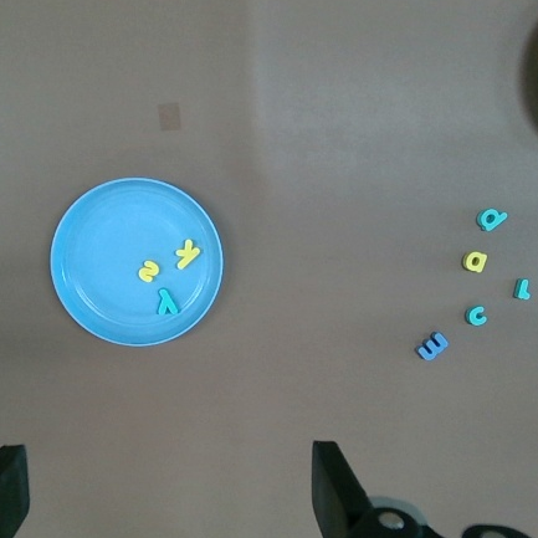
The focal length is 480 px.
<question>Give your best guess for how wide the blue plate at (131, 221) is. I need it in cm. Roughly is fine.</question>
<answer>Close to 20 cm.</answer>
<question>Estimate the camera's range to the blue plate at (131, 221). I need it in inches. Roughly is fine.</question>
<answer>Roughly 22 in.</answer>
